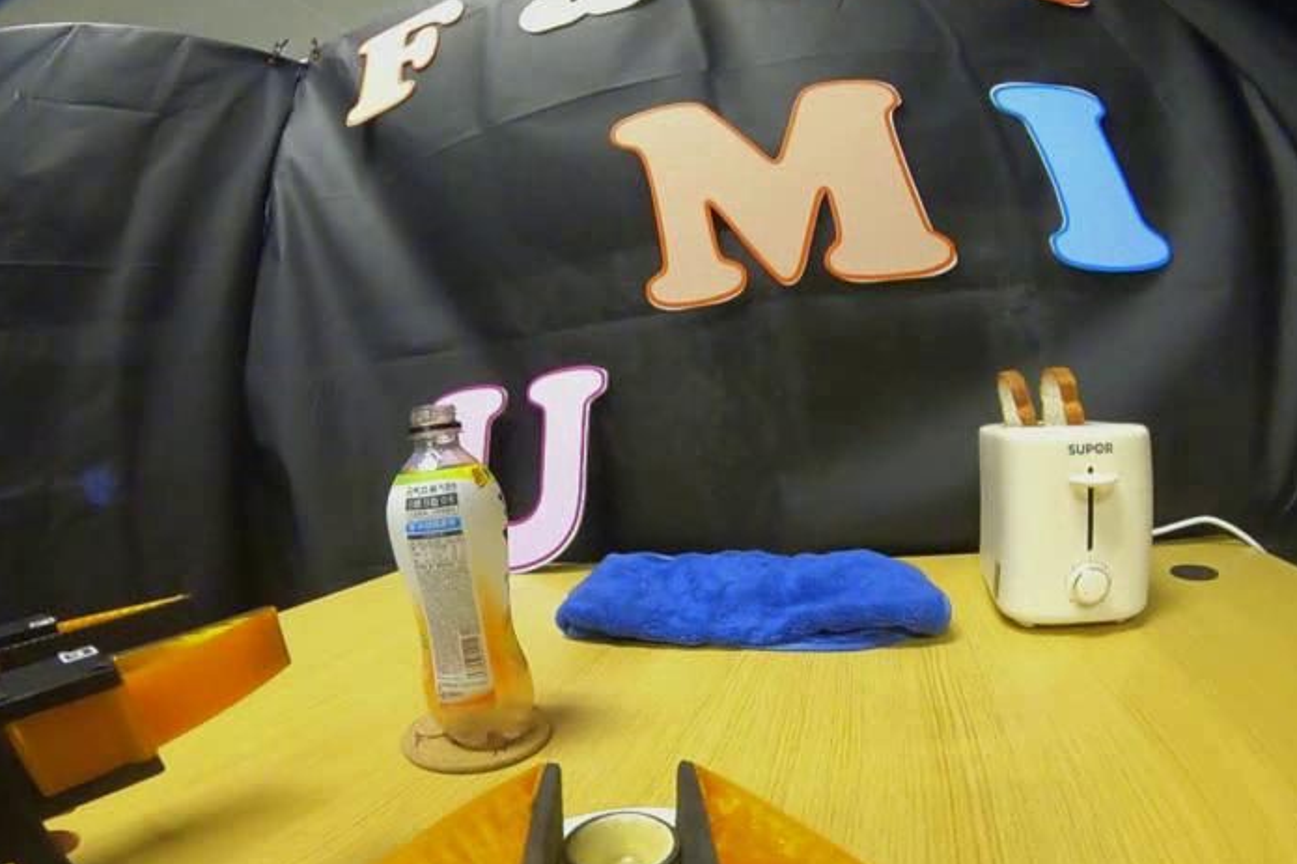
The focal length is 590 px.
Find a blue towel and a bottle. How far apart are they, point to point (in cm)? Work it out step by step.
Blue towel: pixel (840, 599), depth ≈ 43.8 cm
Bottle: pixel (443, 493), depth ≈ 28.6 cm
Offset across the image ≈ 27.2 cm
Depth offset = 43.8 - 28.6 = 15.2 cm
Distance = √(offset across the image² + depth offset²) = √(27.2² + 15.2²) = 31.2 cm
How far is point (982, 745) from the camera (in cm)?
24.5
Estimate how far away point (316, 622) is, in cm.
63.2
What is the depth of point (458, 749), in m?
0.301
